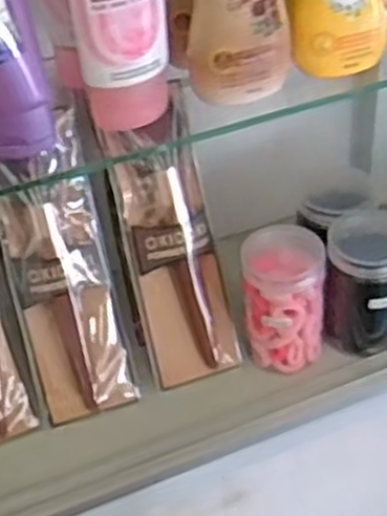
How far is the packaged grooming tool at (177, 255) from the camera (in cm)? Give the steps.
Edge pixels: (171, 84), (237, 366)
Physical span across the view ≈ 19.2 cm
Apparent span = sqrt((237 - 171)^2 + (366 - 84)^2) = 290 px
Focal length ≈ 810 px
Depth = focal length * physical span / apparent span = 810 * 19.2 / 290 = 53.6 cm
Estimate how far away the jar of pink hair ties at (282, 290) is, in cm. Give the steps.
Edge pixels: (284, 224), (284, 373)
Physical span across the view ≈ 10.0 cm
Apparent span = 373 - 224 = 149 px
Depth = focal length * physical span / apparent span = 810 * 10.0 / 149 = 54.4 cm
